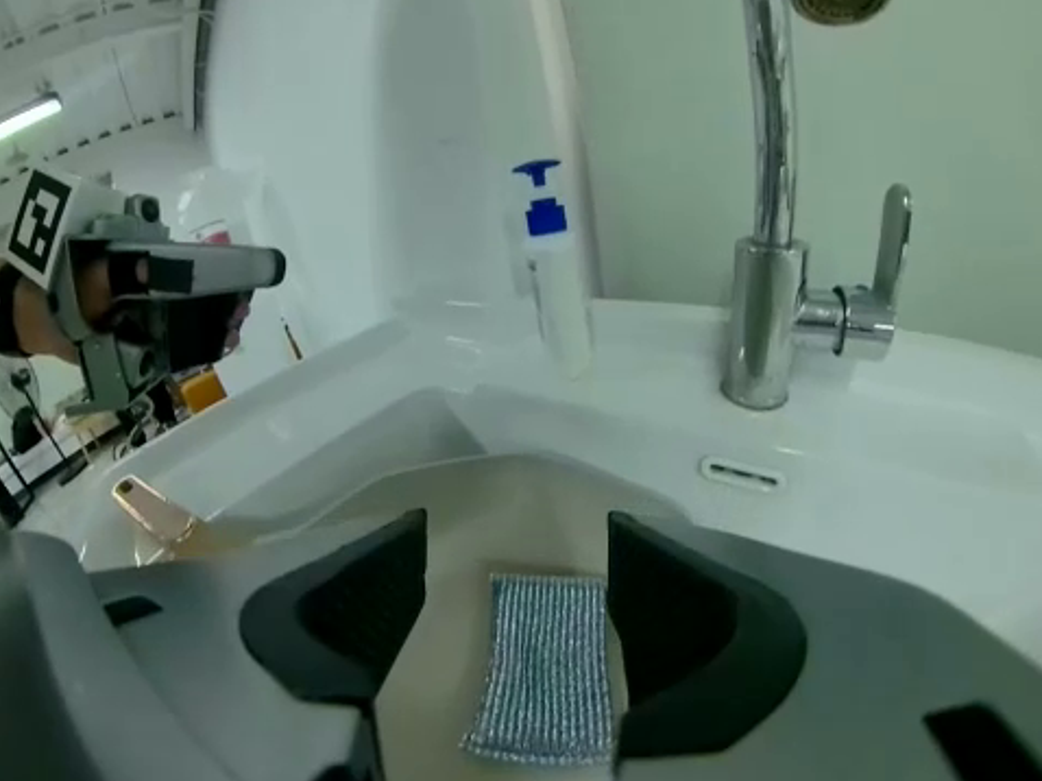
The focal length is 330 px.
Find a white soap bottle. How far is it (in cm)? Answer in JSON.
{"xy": [550, 249], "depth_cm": 22.4}
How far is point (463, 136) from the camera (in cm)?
33.2
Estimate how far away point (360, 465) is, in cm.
27.8
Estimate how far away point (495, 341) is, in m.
0.392
